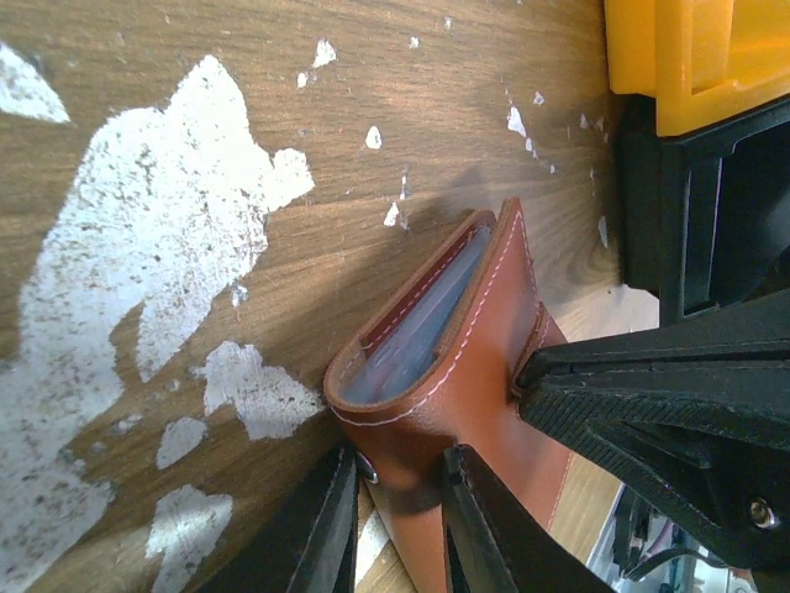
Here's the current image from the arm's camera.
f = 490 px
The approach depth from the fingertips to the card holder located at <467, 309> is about 0.014 m.
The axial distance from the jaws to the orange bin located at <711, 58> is 0.125 m.
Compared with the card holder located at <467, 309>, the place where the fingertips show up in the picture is lower.
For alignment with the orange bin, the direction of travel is right.
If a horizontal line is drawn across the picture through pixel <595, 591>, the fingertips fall above it.
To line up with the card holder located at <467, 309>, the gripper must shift right.
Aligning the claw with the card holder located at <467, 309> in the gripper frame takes 0.014 m to the right and 0.030 m up.
